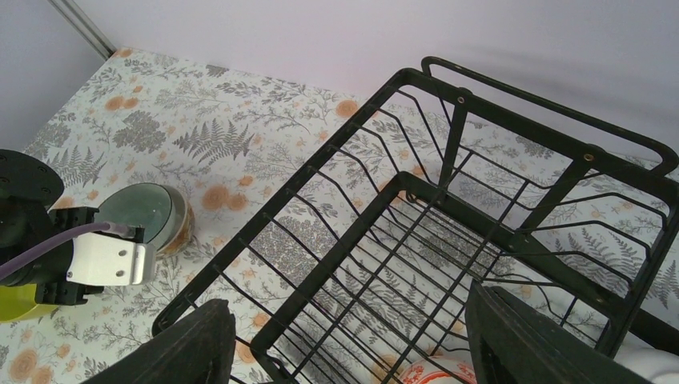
Depth estimate for the spot at pixel (x=556, y=159), please. In inches, please. Answer: 19.1
Depth of the spot at pixel (x=51, y=180) from the viewer? In inches, please. Answer: 11.5
Depth reading at the spot at pixel (x=106, y=121)? In inches, please. Answer: 26.9
Work out how far the spot at pixel (x=61, y=237) is from the spot at pixel (x=202, y=123). In inches, please. Answer: 14.8
The spot at pixel (x=123, y=208) or the spot at pixel (x=61, y=237): which one is nearer the camera? Answer: spot at pixel (x=61, y=237)
what depth is the spot at pixel (x=202, y=123) at
In inches, please. Answer: 25.0
